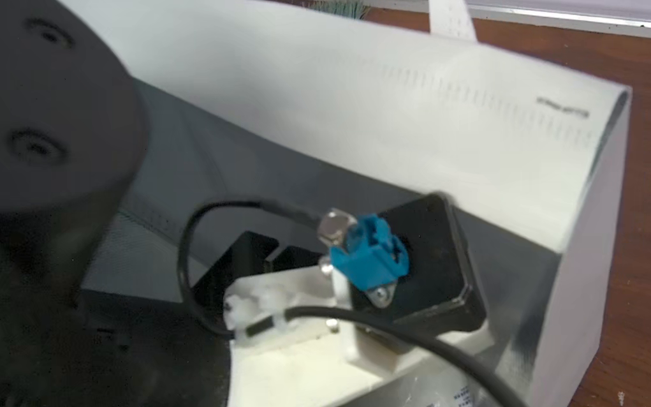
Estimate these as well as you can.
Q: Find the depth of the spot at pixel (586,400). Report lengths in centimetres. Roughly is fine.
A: 28 cm
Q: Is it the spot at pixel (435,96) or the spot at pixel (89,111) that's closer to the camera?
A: the spot at pixel (89,111)
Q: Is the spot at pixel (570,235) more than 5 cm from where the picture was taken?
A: yes
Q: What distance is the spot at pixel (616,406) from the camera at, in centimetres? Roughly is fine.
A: 27 cm
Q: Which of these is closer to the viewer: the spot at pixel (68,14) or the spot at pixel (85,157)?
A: the spot at pixel (85,157)
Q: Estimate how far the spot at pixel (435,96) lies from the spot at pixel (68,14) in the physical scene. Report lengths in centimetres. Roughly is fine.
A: 8 cm
